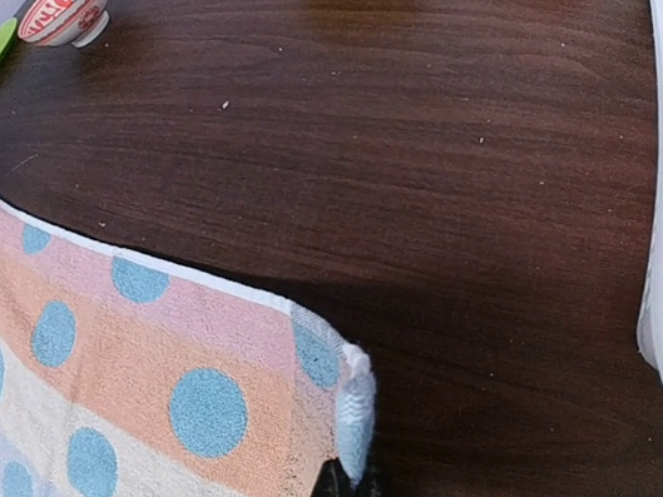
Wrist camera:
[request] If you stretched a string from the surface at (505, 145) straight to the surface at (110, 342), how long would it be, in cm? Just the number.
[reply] 24.2
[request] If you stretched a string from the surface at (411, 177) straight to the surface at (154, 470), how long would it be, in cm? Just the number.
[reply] 20.0
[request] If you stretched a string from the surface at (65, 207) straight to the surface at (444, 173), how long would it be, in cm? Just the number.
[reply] 26.3
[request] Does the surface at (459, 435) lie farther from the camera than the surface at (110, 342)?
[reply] No.
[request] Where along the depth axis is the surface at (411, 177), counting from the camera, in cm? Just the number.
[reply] 20.5
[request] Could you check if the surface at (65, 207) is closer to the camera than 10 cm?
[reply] No.
